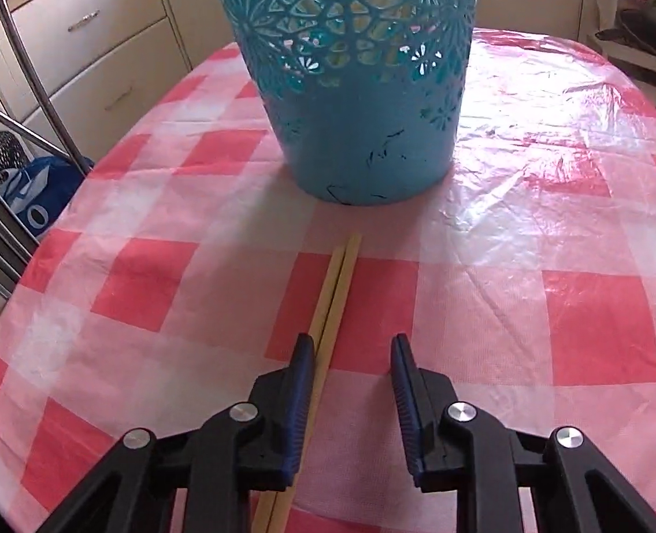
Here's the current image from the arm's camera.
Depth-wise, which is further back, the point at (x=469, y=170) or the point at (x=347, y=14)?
The point at (x=469, y=170), it's more distant.

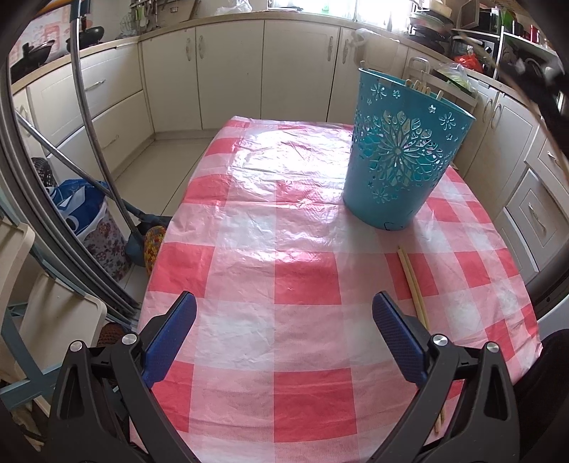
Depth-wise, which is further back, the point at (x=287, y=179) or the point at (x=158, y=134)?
The point at (x=158, y=134), it's more distant.

